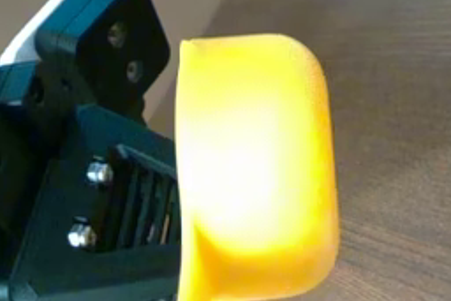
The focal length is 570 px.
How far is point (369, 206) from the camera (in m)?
0.42
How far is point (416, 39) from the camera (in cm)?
47.2
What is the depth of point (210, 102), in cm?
11.5
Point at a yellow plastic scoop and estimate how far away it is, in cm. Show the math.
Position in the image: (254, 106)
Edges: (181, 257), (331, 264)
Apparent span = sqrt((331 - 181)**2 + (264 - 257)**2) = 150 px
Physical span ~ 3.0 cm
Distance from the camera = focal length * physical span / apparent span = 570 * 3.0 / 150 = 11.4 cm
